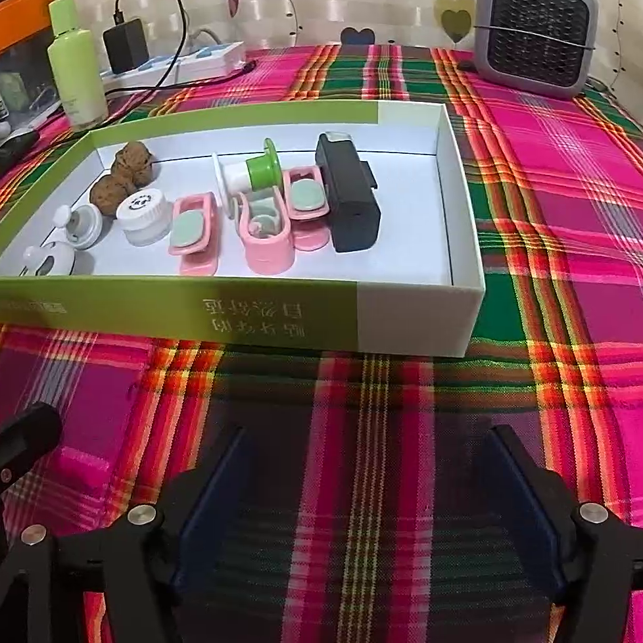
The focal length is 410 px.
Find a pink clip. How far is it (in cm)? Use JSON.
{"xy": [265, 231], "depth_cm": 15.9}
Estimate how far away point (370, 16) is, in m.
0.413
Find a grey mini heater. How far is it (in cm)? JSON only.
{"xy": [536, 23], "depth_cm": 26.5}
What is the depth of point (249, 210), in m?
0.165
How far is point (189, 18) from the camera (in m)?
0.421
